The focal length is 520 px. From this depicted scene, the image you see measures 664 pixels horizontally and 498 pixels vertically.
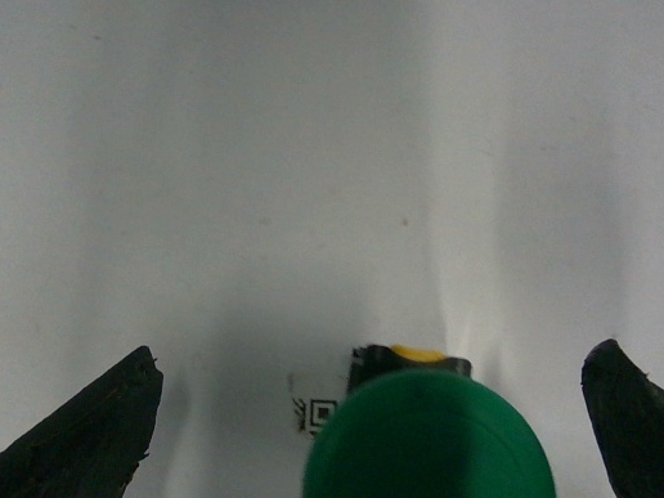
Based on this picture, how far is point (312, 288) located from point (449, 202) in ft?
0.16

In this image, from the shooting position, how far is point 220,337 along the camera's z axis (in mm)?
155

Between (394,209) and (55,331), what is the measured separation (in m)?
0.11

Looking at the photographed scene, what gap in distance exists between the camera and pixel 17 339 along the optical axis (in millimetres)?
158

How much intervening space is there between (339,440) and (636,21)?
166 millimetres

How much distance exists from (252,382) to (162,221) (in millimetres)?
58

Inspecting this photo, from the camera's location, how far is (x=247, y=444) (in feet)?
0.49

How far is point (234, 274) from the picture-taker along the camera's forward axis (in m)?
0.16

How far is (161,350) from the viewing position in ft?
0.51

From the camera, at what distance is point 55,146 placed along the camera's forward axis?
168 mm

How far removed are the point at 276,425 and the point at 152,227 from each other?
72 millimetres

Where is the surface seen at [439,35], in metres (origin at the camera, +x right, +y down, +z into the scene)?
(0.035, -0.070, 0.168)

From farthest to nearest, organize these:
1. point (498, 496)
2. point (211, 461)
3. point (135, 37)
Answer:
point (135, 37) > point (211, 461) > point (498, 496)

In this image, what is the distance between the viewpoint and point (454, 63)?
166mm

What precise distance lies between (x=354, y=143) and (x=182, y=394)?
0.306 ft

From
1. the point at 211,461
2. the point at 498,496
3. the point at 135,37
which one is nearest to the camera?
the point at 498,496

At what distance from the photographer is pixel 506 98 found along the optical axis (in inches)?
6.43

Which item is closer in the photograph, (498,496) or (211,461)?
(498,496)

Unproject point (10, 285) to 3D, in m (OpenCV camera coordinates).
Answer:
(-0.102, 0.012, 0.161)

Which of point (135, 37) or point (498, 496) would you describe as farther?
point (135, 37)

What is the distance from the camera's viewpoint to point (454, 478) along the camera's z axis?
75 mm

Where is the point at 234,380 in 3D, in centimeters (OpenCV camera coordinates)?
(-2.9, 3.9, 15.2)
